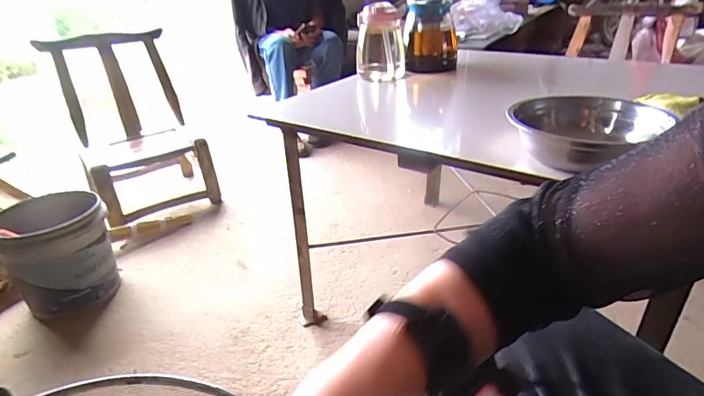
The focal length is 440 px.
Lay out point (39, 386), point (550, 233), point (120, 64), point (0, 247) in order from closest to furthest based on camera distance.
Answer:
1. point (550, 233)
2. point (39, 386)
3. point (0, 247)
4. point (120, 64)

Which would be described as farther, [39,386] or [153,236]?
[153,236]

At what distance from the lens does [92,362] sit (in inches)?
40.52

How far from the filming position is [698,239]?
0.252 meters

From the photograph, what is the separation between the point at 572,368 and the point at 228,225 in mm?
1302

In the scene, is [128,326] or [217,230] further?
[217,230]

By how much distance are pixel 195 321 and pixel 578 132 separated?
982 mm

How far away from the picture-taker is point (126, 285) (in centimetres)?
127.3

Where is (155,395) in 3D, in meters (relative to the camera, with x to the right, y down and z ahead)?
(-0.419, 0.422, 0.930)

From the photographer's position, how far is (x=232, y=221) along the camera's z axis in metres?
1.553

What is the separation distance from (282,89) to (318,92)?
127.9cm

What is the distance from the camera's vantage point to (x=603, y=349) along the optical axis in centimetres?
41.2

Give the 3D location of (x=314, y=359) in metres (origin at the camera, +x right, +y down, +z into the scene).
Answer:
(-0.087, 0.376, 1.015)

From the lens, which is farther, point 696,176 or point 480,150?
point 480,150

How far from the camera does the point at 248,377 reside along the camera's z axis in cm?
98.3

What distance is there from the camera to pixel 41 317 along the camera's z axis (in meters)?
1.152

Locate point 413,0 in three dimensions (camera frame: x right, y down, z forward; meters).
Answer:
(0.147, -0.471, 1.045)

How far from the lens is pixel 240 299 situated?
1.205m

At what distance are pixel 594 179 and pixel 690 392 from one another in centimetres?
24.2

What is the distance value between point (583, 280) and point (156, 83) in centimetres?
172.6

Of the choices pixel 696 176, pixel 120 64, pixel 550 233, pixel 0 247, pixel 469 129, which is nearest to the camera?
pixel 696 176

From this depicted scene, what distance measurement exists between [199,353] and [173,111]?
107.0 centimetres

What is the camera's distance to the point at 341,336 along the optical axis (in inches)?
42.57
